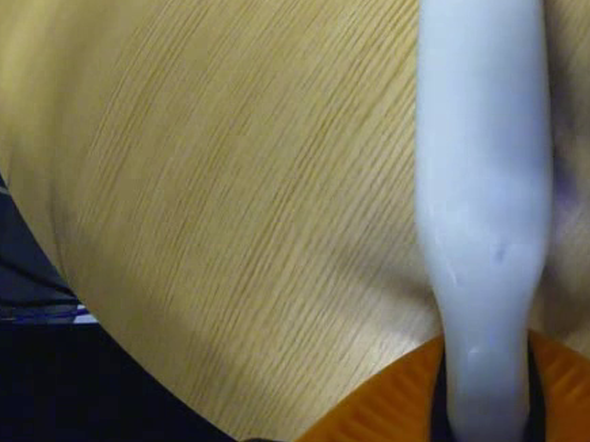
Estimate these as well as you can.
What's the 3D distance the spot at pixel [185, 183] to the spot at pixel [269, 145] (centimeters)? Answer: It comes to 5.1 centimeters.
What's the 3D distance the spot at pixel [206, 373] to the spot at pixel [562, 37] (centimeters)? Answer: It comes to 23.1 centimeters.
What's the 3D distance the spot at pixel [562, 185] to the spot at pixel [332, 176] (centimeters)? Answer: It comes to 8.2 centimeters.
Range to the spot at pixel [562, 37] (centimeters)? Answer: The depth is 11.7 centimeters.
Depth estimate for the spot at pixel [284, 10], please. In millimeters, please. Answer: The spot at pixel [284, 10] sits about 169 millimeters away.
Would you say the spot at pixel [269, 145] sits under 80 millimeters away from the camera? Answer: No.
